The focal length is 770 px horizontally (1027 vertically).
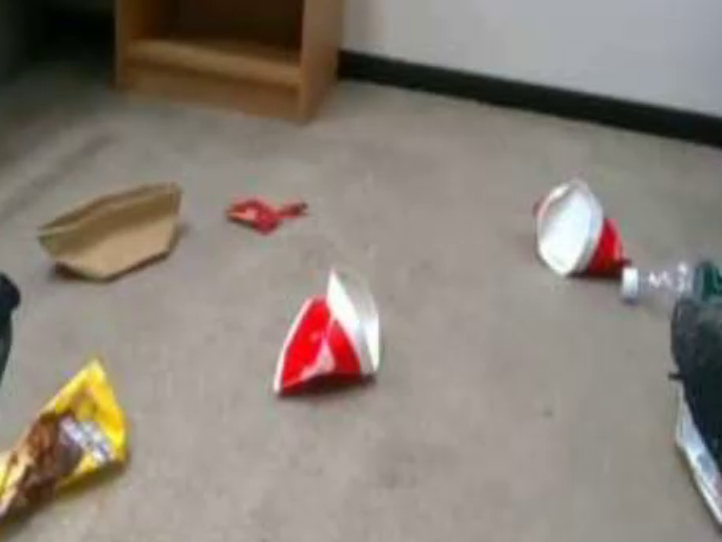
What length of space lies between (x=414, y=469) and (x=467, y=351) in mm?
205

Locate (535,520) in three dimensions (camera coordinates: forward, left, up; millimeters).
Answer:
(684, -151, -165)

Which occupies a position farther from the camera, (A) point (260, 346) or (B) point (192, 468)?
(A) point (260, 346)

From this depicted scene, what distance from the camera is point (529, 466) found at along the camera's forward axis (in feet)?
2.44

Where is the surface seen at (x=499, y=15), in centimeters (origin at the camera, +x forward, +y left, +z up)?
(159.7, -27.0, 38.1)

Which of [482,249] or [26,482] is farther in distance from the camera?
[482,249]

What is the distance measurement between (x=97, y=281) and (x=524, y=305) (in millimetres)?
533

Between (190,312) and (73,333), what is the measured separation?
134 mm

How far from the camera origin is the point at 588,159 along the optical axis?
1462 millimetres

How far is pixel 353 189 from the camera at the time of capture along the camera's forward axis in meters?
1.22

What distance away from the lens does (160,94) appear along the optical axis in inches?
57.85

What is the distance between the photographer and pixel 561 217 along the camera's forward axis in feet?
3.59

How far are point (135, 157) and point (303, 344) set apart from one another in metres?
0.55

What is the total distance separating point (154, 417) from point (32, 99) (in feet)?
2.77

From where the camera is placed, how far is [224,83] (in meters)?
1.46

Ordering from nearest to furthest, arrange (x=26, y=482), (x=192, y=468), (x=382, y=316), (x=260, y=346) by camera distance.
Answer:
(x=26, y=482), (x=192, y=468), (x=260, y=346), (x=382, y=316)

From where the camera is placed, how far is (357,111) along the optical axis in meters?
1.52

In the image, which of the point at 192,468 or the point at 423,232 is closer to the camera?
the point at 192,468

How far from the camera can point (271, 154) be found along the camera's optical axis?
129.4 cm

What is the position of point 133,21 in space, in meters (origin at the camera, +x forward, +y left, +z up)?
(1.458, 0.439, 0.358)

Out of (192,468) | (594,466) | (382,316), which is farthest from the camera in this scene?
(382,316)

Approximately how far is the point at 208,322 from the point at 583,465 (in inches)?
16.48

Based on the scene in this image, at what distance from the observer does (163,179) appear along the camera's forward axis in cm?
117.1
